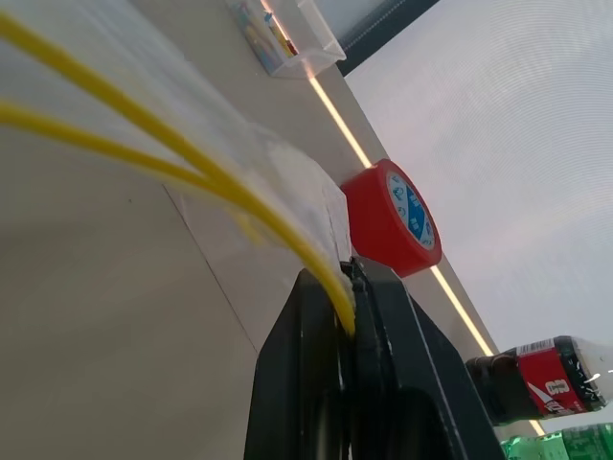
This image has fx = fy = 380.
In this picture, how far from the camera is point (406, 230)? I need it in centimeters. 31.8
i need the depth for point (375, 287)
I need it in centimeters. 7.0
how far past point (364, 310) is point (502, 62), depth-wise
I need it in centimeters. 53.0
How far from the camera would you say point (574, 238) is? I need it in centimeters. 58.2
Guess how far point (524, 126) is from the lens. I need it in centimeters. 59.5
